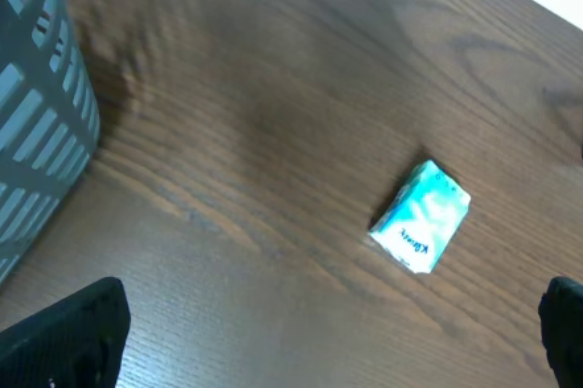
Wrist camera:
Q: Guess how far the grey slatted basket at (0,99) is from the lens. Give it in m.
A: 0.183 m
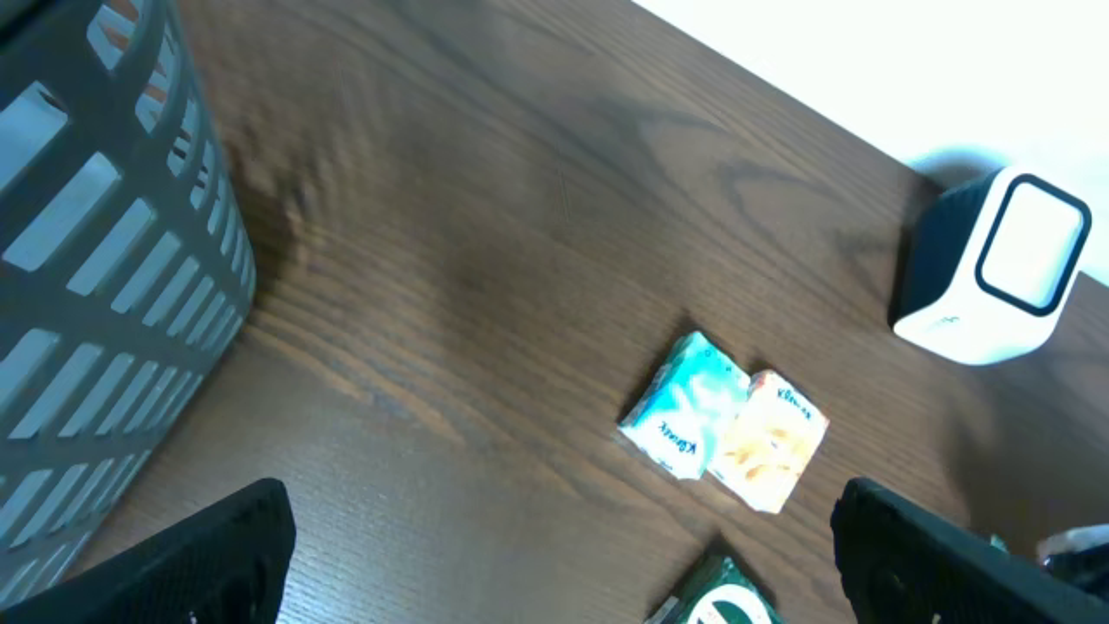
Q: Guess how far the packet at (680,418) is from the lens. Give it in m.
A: 0.329 m
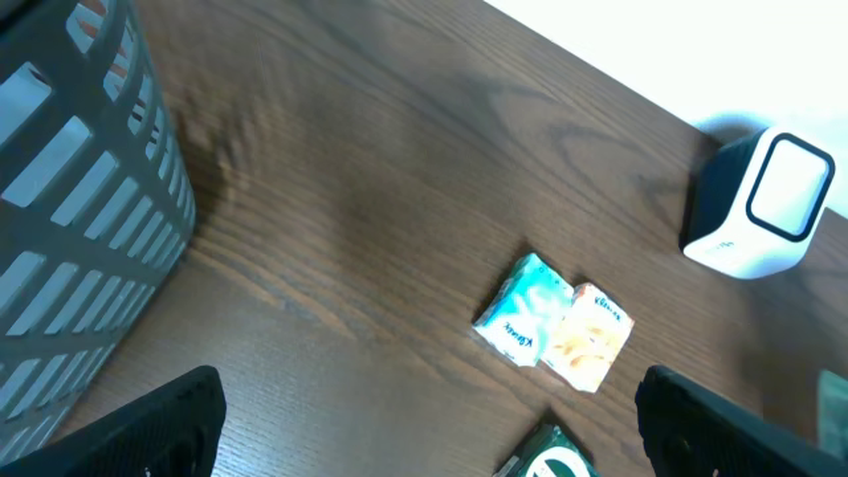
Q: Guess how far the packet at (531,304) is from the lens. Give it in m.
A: 0.333 m
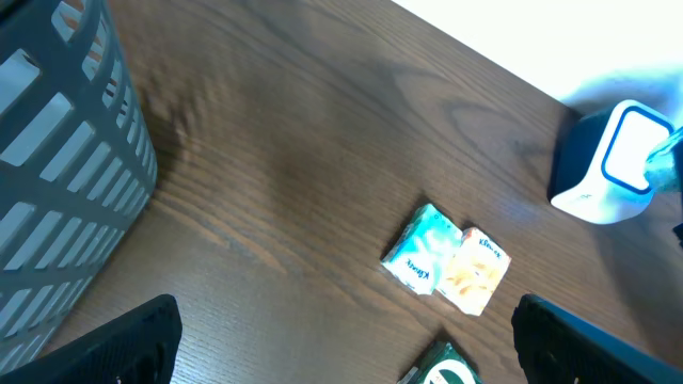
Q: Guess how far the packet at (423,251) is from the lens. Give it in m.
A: 0.330 m
